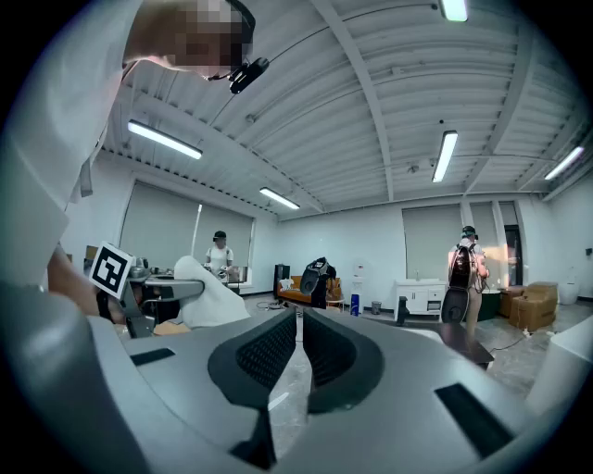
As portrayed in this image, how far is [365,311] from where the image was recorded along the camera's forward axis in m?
2.972

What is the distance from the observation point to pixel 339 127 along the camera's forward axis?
62.71 inches

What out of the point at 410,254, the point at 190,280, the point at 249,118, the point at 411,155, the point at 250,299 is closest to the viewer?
the point at 190,280

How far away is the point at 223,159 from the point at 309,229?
120.58 inches

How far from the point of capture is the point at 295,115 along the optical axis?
56.69 inches

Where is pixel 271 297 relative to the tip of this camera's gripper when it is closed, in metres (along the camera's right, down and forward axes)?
(-0.932, 1.808, 3.900)

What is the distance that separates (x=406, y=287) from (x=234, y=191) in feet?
15.422

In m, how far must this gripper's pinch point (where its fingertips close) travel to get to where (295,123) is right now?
2.159

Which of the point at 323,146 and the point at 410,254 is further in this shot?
the point at 410,254

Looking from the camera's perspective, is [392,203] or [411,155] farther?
[392,203]

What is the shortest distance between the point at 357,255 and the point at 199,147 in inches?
163.15

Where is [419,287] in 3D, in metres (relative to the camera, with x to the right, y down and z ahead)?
(2.381, 1.030, 2.244)

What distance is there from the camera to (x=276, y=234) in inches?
200.51

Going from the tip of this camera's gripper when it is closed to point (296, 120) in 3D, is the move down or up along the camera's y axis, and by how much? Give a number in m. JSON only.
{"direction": "up", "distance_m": 1.588}

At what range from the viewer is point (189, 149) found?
57.79 inches

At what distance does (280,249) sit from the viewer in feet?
16.078

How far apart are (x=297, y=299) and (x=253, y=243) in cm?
225.2

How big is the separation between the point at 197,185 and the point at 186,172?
0.510 m

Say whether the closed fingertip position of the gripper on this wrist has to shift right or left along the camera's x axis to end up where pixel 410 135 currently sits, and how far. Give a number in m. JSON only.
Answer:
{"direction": "right", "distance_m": 1.599}

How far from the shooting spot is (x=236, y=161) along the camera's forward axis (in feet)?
7.601

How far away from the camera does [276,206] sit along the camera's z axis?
4496 millimetres

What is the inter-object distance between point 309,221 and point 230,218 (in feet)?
8.204

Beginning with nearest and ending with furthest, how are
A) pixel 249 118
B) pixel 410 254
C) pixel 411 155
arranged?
pixel 249 118
pixel 411 155
pixel 410 254

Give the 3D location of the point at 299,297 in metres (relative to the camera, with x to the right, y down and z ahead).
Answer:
(-0.054, 1.614, 3.518)

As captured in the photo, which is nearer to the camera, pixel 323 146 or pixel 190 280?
pixel 190 280

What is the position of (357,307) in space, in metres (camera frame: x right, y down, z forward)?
(0.379, 0.487, 0.859)

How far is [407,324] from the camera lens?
0.719 meters
